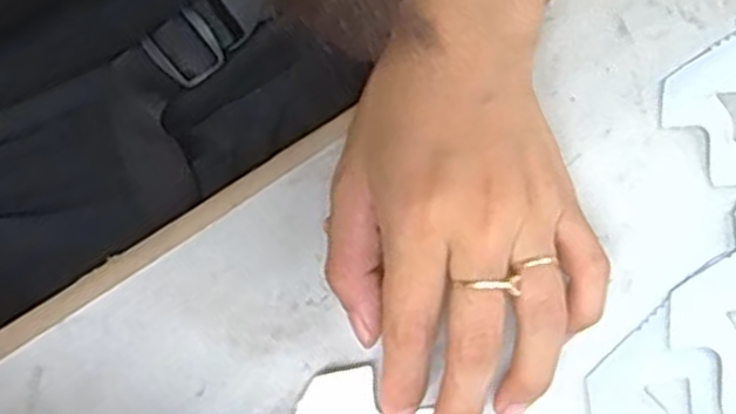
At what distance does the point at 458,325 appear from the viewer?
271 millimetres

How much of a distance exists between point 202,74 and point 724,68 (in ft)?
0.658

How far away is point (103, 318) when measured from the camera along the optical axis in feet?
1.125

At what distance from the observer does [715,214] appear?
0.304 m

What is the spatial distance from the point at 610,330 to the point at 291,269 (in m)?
0.123

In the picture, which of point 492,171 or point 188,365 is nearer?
point 492,171

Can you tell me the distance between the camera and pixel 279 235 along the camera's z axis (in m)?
0.341

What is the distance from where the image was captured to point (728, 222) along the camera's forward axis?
0.301 meters

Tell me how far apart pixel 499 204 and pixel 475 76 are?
4.8 centimetres

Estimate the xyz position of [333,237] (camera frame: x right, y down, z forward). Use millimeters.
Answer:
(-11, 10, 303)

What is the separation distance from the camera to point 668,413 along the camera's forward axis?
286 mm

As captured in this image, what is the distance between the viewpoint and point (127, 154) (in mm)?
339

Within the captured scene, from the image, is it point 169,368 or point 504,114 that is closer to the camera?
point 504,114

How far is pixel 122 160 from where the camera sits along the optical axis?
1.120ft

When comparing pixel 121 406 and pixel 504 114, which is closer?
pixel 504 114

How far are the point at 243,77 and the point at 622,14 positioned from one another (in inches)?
6.09

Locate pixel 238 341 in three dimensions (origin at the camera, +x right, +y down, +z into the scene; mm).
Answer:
(-46, 50, 331)

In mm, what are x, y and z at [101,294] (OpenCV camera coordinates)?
(-98, 33, 346)

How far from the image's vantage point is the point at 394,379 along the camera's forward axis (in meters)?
0.288

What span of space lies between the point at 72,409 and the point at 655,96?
24.8cm

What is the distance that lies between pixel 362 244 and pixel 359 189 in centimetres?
1.9
